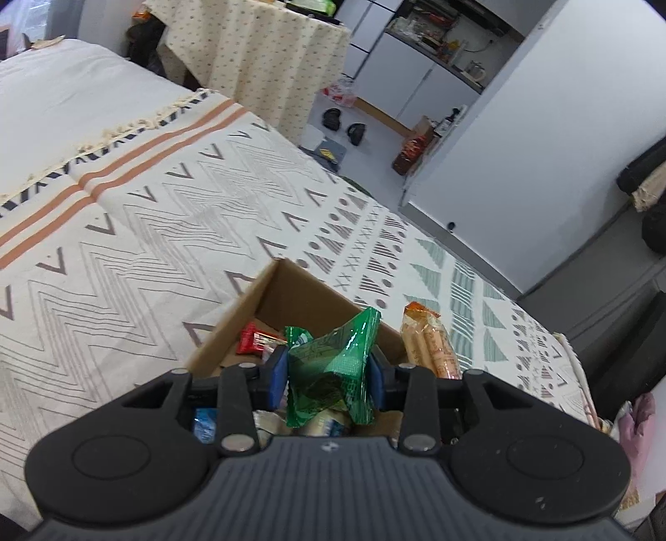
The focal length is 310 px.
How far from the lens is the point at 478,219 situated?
4.768 ft

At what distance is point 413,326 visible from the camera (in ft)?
0.65

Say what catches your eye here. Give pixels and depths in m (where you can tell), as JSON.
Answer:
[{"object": "blue packet", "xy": [205, 420]}, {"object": "red-wrapped sweet", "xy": [254, 338], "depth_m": 0.281}, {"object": "open cardboard box", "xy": [291, 291], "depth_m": 0.278}]

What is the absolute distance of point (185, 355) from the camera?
0.854 ft

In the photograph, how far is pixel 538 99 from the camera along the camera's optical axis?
952 millimetres

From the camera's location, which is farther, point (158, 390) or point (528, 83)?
point (528, 83)

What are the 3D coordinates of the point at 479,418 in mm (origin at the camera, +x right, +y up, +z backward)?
(38, -35, -65)

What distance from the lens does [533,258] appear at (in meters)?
1.43

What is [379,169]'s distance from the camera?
5.754 feet

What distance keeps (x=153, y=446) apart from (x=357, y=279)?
0.40 m

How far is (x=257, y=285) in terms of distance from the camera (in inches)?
9.20

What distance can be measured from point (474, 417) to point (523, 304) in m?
1.86

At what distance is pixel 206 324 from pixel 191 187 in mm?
224

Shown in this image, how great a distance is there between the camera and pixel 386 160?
1872mm

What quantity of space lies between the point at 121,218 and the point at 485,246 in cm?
163.9

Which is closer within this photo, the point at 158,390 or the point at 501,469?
the point at 501,469

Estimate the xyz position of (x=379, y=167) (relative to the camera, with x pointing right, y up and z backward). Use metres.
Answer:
(0.306, 0.659, -1.763)

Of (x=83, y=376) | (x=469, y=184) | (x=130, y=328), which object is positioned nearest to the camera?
(x=83, y=376)
